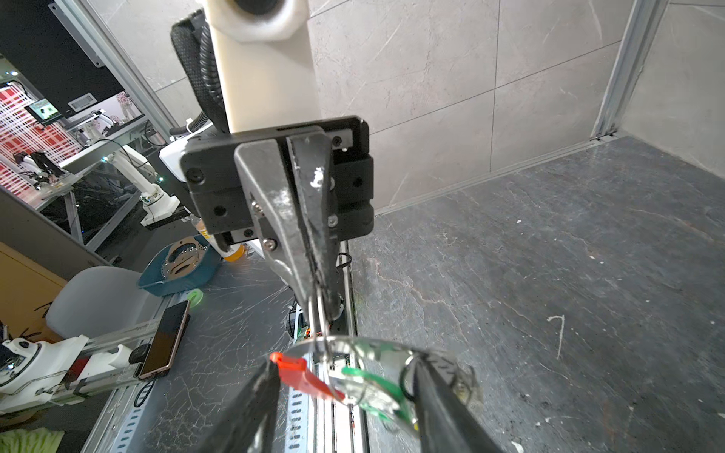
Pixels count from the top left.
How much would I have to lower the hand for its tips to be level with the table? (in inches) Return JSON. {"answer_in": 14.1}
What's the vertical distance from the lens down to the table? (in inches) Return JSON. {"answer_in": 17.8}
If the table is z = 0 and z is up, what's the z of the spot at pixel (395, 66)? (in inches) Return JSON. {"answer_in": 11.5}
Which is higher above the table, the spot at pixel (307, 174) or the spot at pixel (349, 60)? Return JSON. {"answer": "spot at pixel (307, 174)"}
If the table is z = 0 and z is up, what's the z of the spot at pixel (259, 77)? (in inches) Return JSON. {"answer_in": 17.1}
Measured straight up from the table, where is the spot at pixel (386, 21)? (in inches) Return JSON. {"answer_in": 14.6}
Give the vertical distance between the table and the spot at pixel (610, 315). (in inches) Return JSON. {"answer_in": 0.0}
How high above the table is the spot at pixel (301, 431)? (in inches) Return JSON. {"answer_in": 0.0}
